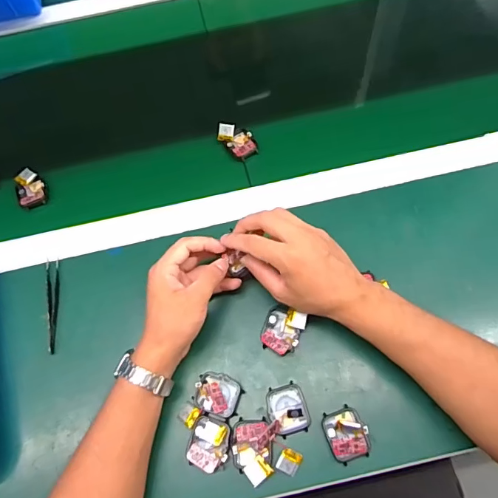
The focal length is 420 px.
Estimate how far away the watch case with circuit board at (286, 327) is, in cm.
45.5
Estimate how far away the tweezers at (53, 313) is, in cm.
48.6
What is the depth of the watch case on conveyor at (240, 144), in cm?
55.5
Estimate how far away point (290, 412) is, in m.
0.42
